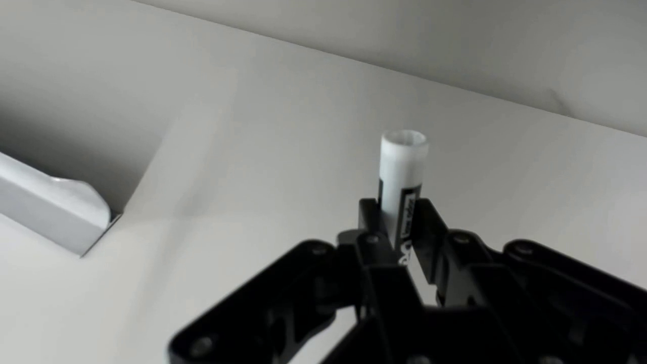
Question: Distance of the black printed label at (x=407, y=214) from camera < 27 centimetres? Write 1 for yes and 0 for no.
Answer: 1

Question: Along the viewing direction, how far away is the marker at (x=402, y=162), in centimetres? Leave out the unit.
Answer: 14.4

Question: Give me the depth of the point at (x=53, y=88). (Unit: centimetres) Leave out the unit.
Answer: 36.7

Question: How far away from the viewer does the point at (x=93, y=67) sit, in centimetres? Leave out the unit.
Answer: 38.5

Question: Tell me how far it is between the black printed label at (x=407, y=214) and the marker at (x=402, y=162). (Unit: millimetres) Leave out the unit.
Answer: 24

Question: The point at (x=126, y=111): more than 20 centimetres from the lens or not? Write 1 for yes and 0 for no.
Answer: 1

